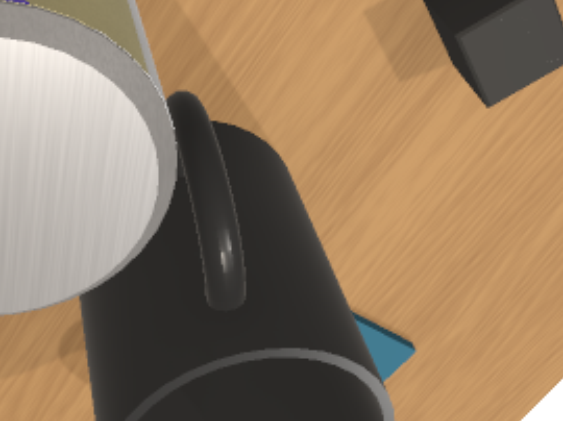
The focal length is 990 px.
depth of the mug at (x=247, y=417)
Use cm. Answer: 31.3
depth of point (x=303, y=380)
Use cm. Answer: 31.1
depth of point (x=242, y=203)
Use cm. Answer: 28.2
depth of point (x=432, y=269)
Use cm. Answer: 38.3
depth of point (x=359, y=159)
Use cm. Answer: 34.2
depth of point (x=201, y=5)
Use cm. Answer: 29.2
What is the depth value of point (x=155, y=386) in cm? Answer: 23.5
